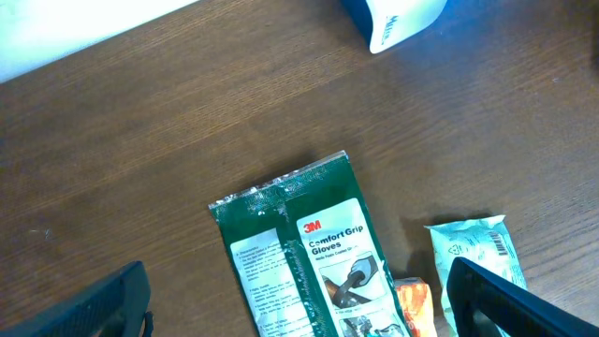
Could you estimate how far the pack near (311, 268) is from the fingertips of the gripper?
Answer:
185 millimetres
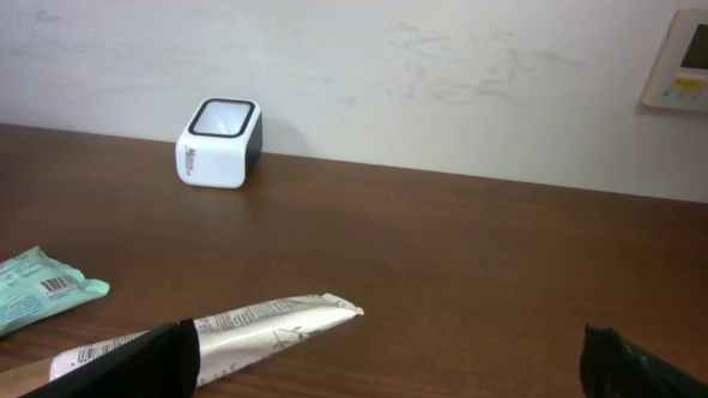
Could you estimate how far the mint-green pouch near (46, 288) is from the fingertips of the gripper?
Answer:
333 millimetres
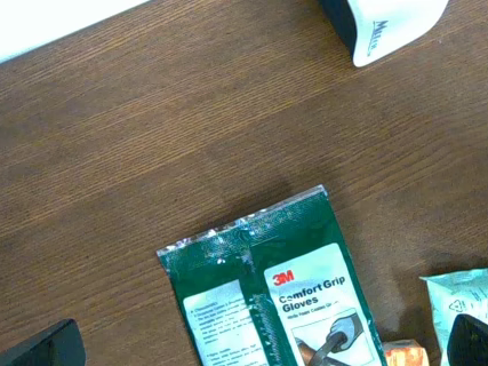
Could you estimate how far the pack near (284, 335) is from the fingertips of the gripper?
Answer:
186 millimetres
